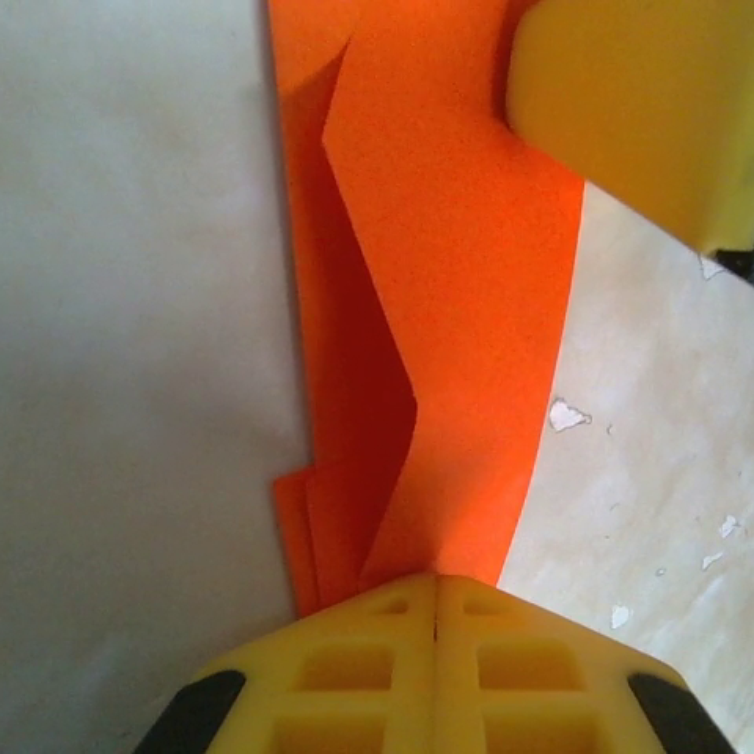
Operator: sideways + vertical offset from gripper axis to the creased orange-red paper at (457, 283)
Reply in plain English.
Robot: Before approaching the creased orange-red paper at (457, 283), the arm must first move 0.3cm right and 4.7cm up.
Operator: Along the gripper's pointing direction, how far is the fingertip plane from the creased orange-red paper at (457, 283)? Reply in plain English.
Robot: The approach-axis offset between the TCP and the creased orange-red paper at (457, 283) is 1.3cm.
Operator: In the direction the gripper is pointing, how far off is the orange paper at (457, 236)? Reply in plain English.
Robot: The gripper's remaining advance to be level with the orange paper at (457, 236) is 1.4cm.
Operator: As seen by the hand camera, should the hand move up or down to line up on the orange paper at (457, 236)? Reply in plain English.
Robot: For pointing at the orange paper at (457, 236), the required shift in the wrist image is up.
